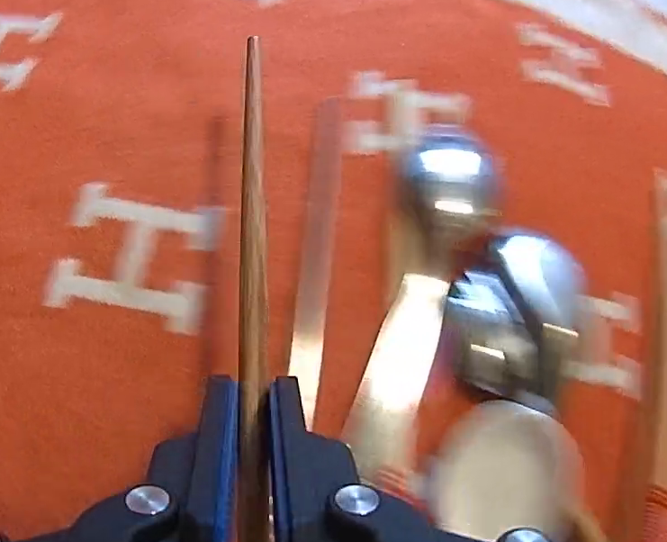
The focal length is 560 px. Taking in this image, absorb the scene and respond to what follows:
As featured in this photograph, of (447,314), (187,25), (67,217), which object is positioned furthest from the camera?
(187,25)

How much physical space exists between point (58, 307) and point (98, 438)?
4.2 centimetres

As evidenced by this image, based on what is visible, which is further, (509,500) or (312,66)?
(312,66)

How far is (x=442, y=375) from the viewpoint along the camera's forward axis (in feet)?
0.593

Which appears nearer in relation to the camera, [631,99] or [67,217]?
[67,217]

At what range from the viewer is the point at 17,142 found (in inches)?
6.60

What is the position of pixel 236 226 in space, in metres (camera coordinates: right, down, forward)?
(-0.032, -0.015, 0.180)

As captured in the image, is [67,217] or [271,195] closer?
[67,217]

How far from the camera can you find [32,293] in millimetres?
152

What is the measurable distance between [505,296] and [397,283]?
0.038 metres

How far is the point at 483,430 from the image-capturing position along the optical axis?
15.5cm

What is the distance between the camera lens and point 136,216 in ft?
0.562

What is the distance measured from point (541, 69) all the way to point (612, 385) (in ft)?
0.518

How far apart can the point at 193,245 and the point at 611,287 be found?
0.172 m

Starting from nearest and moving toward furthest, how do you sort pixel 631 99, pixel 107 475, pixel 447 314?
1. pixel 107 475
2. pixel 447 314
3. pixel 631 99

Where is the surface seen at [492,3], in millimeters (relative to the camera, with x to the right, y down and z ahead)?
(91, -143, 269)

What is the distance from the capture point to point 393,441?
166 mm

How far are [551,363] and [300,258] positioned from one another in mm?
90

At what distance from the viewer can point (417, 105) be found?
22.2 cm

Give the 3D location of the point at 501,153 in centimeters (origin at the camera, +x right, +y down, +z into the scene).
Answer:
(7.3, -4.9, 22.6)

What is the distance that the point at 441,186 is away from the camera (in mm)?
197

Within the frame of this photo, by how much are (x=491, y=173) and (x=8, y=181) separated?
0.586ft

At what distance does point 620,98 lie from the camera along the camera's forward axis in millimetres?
272
